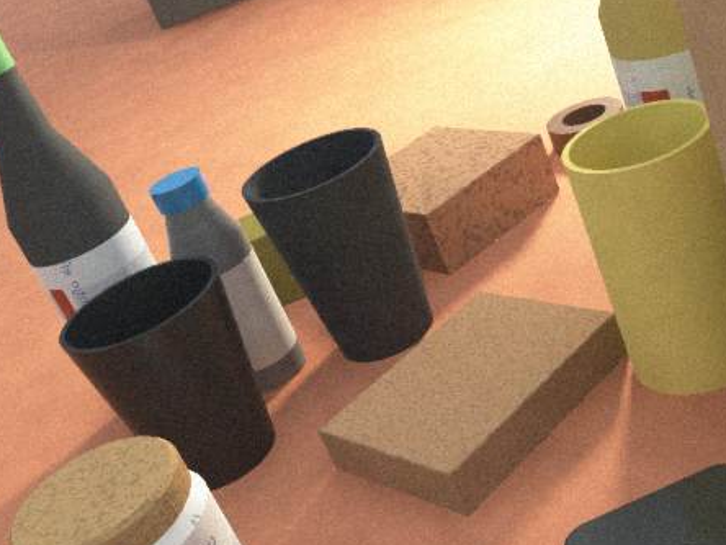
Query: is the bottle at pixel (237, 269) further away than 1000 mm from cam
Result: no
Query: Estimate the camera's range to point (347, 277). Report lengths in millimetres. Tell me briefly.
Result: The distance between the lens and point (347, 277) is 614 mm.
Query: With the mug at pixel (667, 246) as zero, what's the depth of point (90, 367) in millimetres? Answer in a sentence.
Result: The depth offset of point (90, 367) relative to the mug at pixel (667, 246) is 88 mm.
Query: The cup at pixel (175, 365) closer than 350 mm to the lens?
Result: no
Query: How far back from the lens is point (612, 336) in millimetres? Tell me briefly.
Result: Point (612, 336) sits 543 mm from the camera.
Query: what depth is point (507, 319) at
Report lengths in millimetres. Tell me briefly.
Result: Along the camera's viewing axis, point (507, 319) is 576 mm out.
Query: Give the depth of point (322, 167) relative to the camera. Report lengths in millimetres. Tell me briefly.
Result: In camera coordinates, point (322, 167) has a depth of 661 mm.
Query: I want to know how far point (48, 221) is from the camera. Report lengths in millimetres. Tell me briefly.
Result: The camera sees point (48, 221) at a depth of 617 mm.
